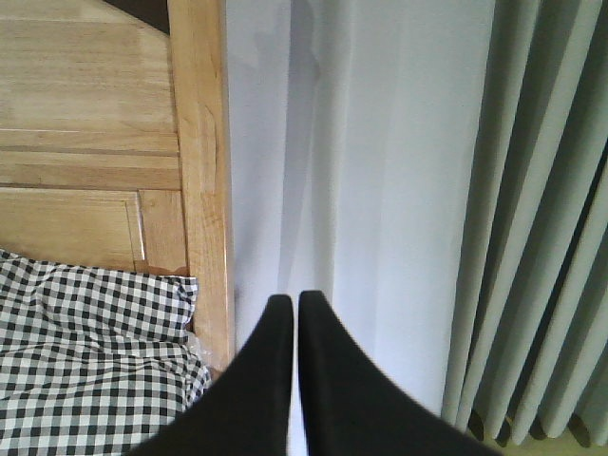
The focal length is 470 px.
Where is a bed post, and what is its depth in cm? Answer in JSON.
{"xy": [197, 21], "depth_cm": 58.9}
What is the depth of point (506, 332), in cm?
106.5
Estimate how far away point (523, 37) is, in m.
0.75
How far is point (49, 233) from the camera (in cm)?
72.6
